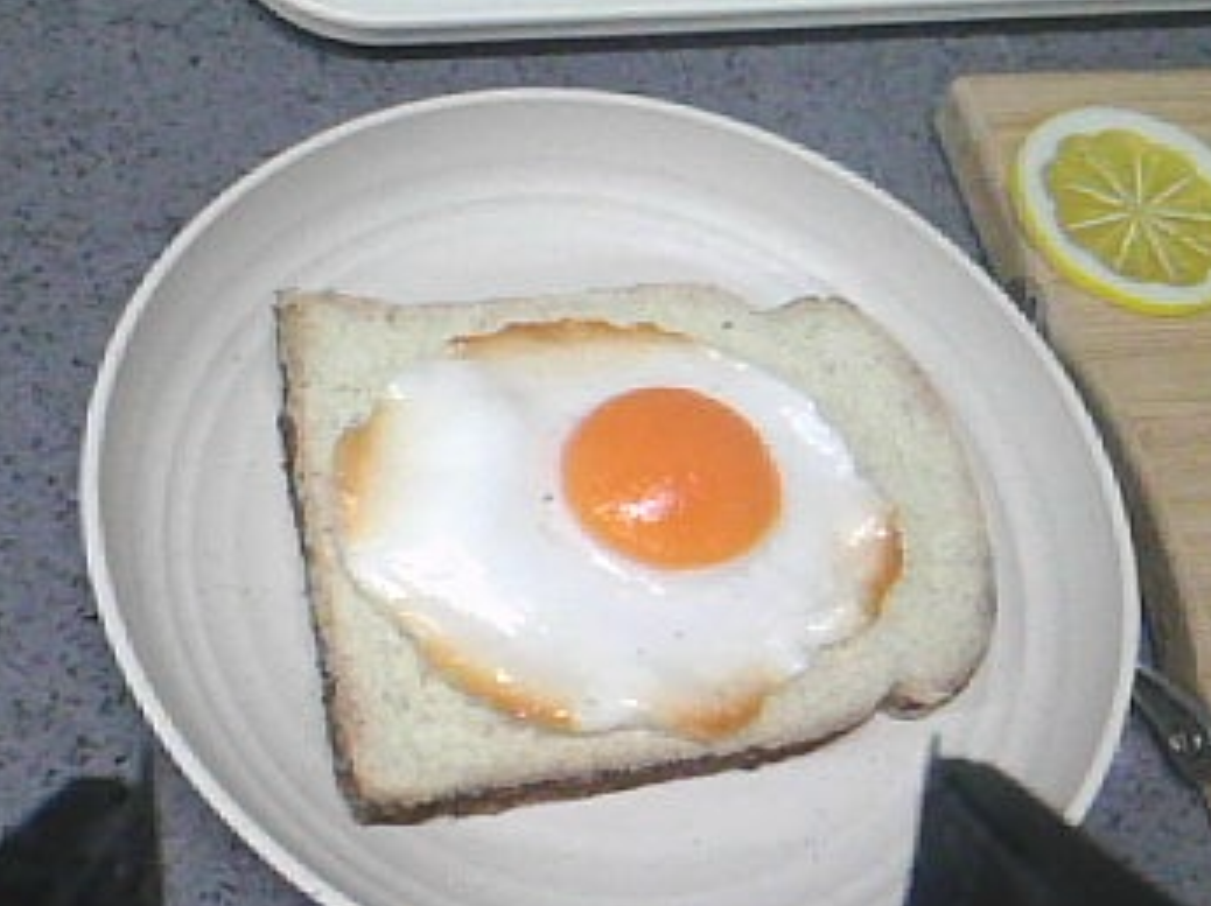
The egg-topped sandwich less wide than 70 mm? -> No.
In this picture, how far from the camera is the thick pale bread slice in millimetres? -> 293 mm.
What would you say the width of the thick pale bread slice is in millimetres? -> 134 mm.
